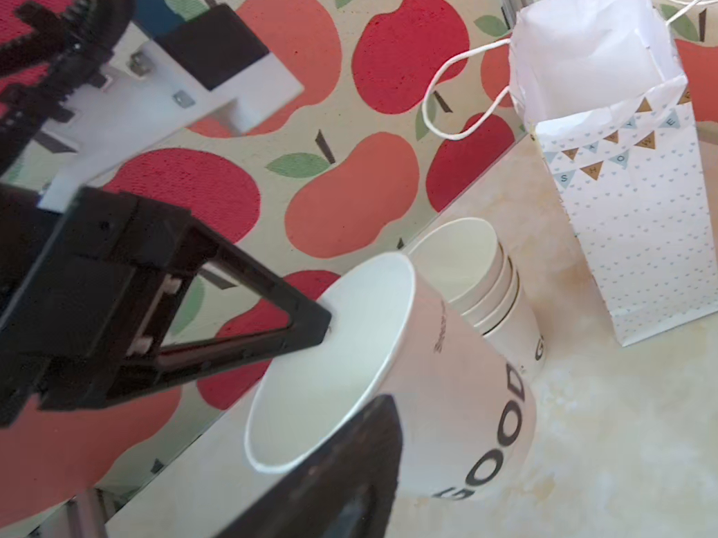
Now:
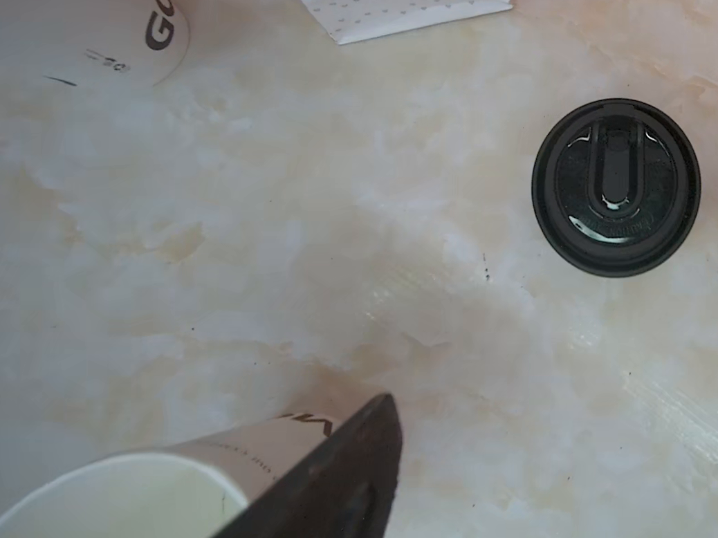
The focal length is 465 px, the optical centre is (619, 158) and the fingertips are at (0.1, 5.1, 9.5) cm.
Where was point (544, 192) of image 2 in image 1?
out of view
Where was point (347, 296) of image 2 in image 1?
[641, 530]
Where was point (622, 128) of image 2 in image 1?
out of view
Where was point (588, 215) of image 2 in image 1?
out of view
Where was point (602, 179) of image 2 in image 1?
out of view
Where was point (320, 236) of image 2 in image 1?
[621, 482]
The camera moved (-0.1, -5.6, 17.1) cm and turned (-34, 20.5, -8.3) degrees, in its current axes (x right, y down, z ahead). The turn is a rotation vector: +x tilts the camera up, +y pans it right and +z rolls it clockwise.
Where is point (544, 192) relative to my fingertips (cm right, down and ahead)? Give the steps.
Match in image 1: out of view, so can't triangulate
Estimated depth ≈ 25.3 cm
Right of the camera ≈ -4.1 cm
Down from the camera ≈ 1.7 cm
Offset = (right, down, depth) − fingertips = (-4.1, 1.7, 25.3) − (0.1, 5.1, 9.5) = (-4.2, -3.4, 15.8) cm
Would closing now pinch that exact spot? no
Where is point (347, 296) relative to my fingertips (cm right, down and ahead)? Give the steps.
Match in image 1: (641, 530)
Lens distortion: small
With the camera's turn undone = (641, 530) rotated by (34, -20.5, 8.3) degrees = (452, 192)
Parallax in x = 452 − 347 = 105 px
Pixels from centre = 452 − 619 = -167 px
Depth = (focal length × move right − pixels from centre × move ahead) ÷ parallax = (465 × (-0.1) − (-167) × 17.1) ÷ 105 = (-46.5 − (-2855.7)) ÷ 105 = 2809.2 ÷ 105 = 26.8 cm
Right of the camera ≈ -15.7 cm
Down from the camera ≈ 7.4 cm
Offset = (right, down, depth) − fingertips = (-15.7, 7.4, 26.8) − (0.1, 5.1, 9.5) = (-15.8, 2.3, 17.3) cm
Would closing now pinch that exact spot? no
